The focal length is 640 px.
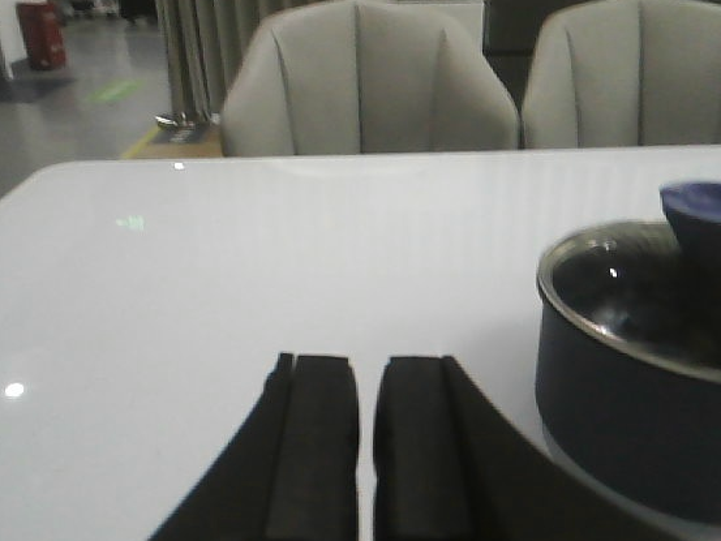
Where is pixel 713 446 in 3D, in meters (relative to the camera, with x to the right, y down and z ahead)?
(0.161, 0.080, 0.294)

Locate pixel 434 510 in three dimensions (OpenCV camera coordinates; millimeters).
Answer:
(9, 30, 83)

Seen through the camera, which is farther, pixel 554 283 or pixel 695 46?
pixel 695 46

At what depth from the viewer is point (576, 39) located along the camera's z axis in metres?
1.11

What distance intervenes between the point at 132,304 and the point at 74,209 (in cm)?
22.8

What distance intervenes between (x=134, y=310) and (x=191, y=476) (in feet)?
0.65

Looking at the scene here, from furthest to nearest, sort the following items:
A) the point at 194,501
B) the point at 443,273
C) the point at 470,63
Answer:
the point at 470,63, the point at 443,273, the point at 194,501

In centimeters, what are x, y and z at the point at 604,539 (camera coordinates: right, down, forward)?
(2.6, 2.8, 6.8)

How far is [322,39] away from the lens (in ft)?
3.58

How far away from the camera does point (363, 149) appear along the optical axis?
3.786 ft

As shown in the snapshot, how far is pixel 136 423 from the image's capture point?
39.2cm

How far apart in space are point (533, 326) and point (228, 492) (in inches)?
16.80

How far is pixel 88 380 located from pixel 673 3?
115.5 centimetres

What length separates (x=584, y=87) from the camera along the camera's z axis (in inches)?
43.95

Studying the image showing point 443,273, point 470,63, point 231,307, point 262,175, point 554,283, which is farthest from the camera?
point 470,63

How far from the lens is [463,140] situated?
3.533 feet

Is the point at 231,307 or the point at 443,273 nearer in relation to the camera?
the point at 231,307

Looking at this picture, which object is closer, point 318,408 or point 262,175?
point 318,408

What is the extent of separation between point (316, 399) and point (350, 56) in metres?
1.09

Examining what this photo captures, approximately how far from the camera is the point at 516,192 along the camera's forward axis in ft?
2.42

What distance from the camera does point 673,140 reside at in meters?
1.15

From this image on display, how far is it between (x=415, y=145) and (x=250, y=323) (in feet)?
2.33

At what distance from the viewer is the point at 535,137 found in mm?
1047
